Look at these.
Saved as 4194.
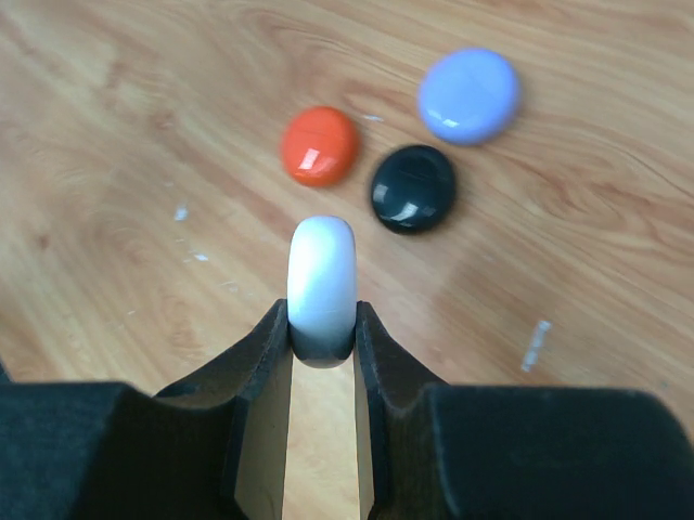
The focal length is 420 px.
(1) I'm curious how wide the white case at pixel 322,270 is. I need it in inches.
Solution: 0.8 inches or so.
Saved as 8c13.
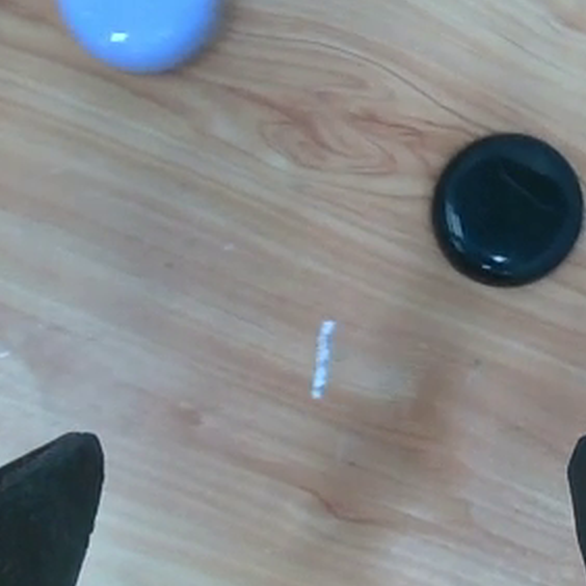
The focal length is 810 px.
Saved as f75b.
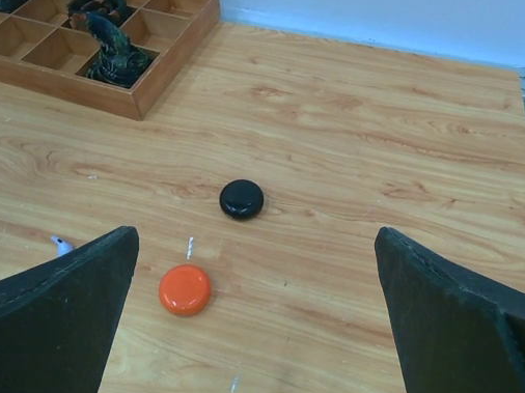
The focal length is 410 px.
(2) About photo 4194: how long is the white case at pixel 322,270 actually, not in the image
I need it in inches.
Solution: Probably 1.8 inches.
